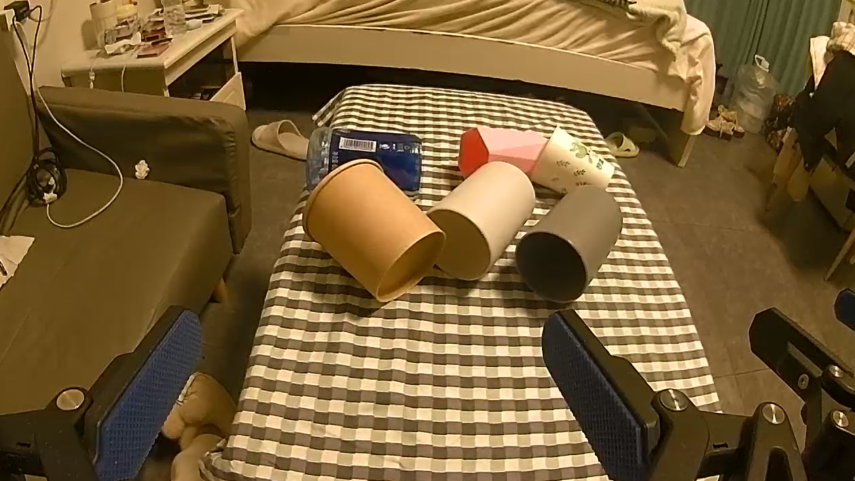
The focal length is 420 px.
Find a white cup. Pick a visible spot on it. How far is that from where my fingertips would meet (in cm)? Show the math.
Where the fingertips would meet: pixel (371, 300), depth ≈ 13.1 cm
White cup: pixel (489, 207), depth ≈ 32.8 cm
Ahead = object depth - fingertip depth = 32.8 - 13.1 = 19.7 cm
Right of the fingertips ≈ 9.5 cm
Down from the fingertips ≈ -2.2 cm
Straight-line distance = √(ahead² + right² + down²) = √(19.7² + 9.5² + (-2.2)²) = 22.0 cm
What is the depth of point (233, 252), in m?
0.873
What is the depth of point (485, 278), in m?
0.355
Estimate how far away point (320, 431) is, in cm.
24.5
